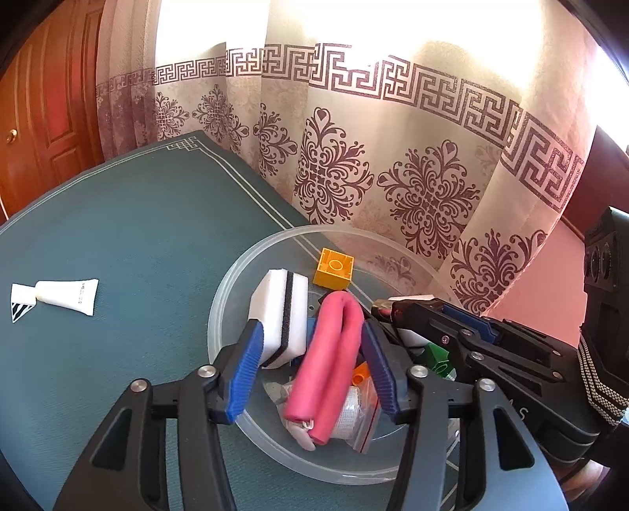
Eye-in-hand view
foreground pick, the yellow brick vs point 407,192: the yellow brick
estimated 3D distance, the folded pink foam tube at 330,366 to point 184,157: 0.44 meters
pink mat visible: no
